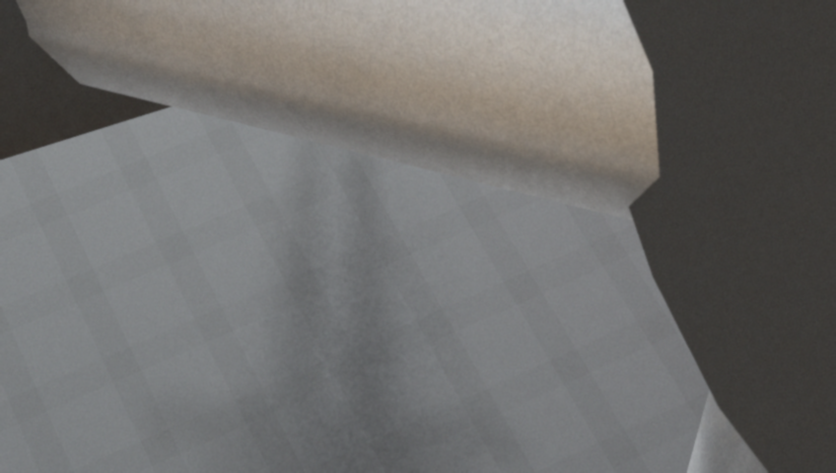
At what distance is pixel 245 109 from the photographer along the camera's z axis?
356mm

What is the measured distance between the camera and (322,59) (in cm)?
31.9

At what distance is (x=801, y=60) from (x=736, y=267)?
47 mm

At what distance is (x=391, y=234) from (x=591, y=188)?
41.8cm

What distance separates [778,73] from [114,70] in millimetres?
188

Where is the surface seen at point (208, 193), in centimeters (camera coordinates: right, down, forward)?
(-7.7, -1.6, 71.8)

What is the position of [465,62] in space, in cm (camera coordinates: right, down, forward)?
(0.7, -2.6, 29.1)

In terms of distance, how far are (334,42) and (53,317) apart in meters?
0.400

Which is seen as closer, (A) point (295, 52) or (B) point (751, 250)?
(B) point (751, 250)

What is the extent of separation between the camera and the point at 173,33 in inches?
13.76

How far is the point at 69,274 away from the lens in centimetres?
70.1

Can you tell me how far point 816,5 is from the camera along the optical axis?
0.673 ft

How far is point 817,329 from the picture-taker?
0.769ft

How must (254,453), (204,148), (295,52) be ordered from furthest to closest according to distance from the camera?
(204,148) → (254,453) → (295,52)

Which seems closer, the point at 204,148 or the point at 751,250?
the point at 751,250

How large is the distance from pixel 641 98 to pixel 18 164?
0.491 meters

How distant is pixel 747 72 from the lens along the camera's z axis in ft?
0.753

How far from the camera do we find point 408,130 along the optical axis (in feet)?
1.034

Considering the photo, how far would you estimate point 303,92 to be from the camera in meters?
0.329

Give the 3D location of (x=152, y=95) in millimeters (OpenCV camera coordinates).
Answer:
(-52, -28, 382)

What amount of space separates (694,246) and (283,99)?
95 mm

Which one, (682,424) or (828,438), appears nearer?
(828,438)

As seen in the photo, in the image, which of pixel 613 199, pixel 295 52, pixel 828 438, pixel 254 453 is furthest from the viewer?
pixel 254 453
